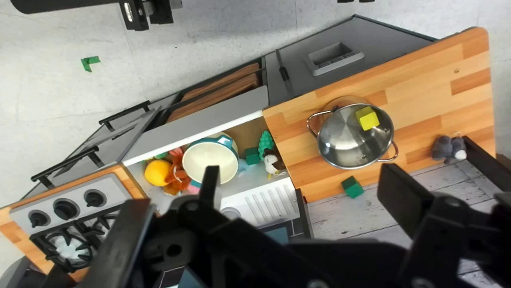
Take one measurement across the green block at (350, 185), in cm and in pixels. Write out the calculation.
True size ≈ 4.2 cm
Edge pixels: (346, 179), (357, 196)
Size in pixels = √((357 - 346)² + (196 - 179)²) = 20 px
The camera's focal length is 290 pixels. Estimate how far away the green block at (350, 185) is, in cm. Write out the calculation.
Depth = focal length · true size / size in pixels = 290 · 4.2 / 20 = 60.9 cm
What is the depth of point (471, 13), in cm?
101.2
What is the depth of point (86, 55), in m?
1.106
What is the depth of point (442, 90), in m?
0.544
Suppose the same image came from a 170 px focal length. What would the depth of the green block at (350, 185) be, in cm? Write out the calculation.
Depth = focal length · true size / size in pixels = 170 · 4.2 / 20 = 35.7 cm
